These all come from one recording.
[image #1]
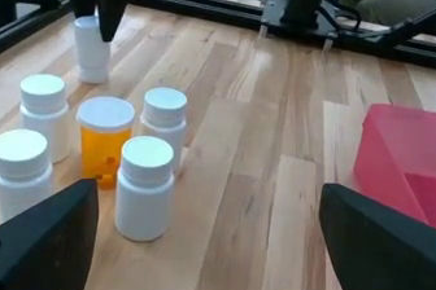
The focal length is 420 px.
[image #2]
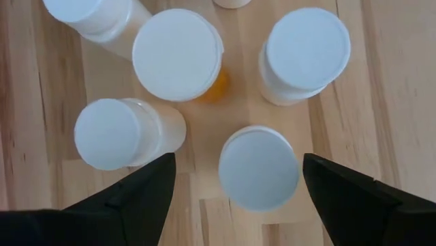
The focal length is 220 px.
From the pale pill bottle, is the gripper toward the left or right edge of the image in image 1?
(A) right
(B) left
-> A
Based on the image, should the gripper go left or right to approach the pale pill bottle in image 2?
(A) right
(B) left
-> A
